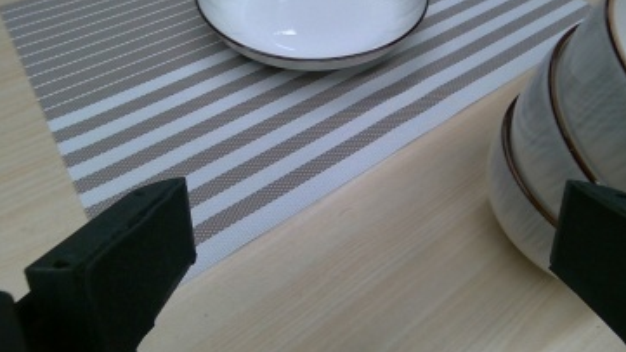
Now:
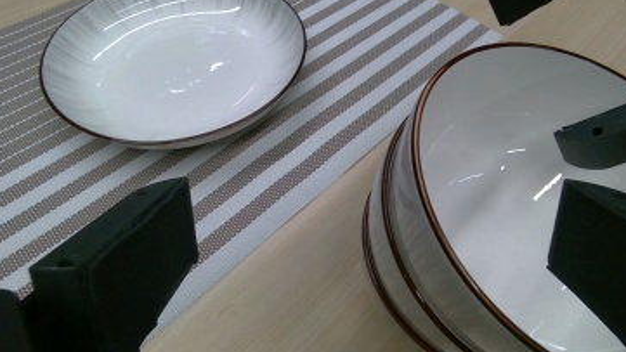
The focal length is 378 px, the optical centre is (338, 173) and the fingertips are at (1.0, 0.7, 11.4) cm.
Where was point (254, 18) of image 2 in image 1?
out of view
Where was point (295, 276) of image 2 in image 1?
[409, 193]
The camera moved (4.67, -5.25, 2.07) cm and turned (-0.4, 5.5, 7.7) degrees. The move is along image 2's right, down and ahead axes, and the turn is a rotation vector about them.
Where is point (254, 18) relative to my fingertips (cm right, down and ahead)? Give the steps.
Same point in image 1: out of view, so can't triangulate
Depth by eye ≈ 31.9 cm
Right of the camera = (x - centre x) * depth / focal length = (254 - 338) * 31.9 / 378 = -7.1 cm
Down from the camera = (y - centre y) * depth / focal length = (18 - 173) * 31.9 / 378 = -13.1 cm
From the fingertips = (right, down, depth) - fingertips = (-7.1, -13.1, 31.9) - (1.0, 0.7, 11.4) = (-8.1, -13.8, 20.5) cm
Would the fingertips close on that exact spot? no
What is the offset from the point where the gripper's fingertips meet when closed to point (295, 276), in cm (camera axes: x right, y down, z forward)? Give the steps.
Same point in image 1: (409, 193)
Lens distortion: small
Without the rotation = (409, 193) rotated by (0.4, -5.5, -7.7) degrees = (374, 183)
Shift in y = 183 - 276 = -93 px
Pixels from centre = 183 - 173 = 10 px
Depth = (focal length * move down - pixels from centre * move ahead) / shift = (378 * (-5.25) - 10 * 2.07) / (-93) = (-1984.5 - 20.7) / (-93) = -2005.2 / (-93) = 21.6 cm
Right of the camera = (x - centre x) * depth / focal length = (295 - 338) * 21.6 / 378 = -2.5 cm
Down from the camera = (y - centre y) * depth / focal length = (276 - 173) * 21.6 / 378 = 5.9 cm
From the fingertips = (right, down, depth) - fingertips = (-2.5, 5.9, 21.6) - (1.0, 0.7, 11.4) = (-3.5, 5.2, 10.2) cm
Would the fingertips close on that exact spot? no
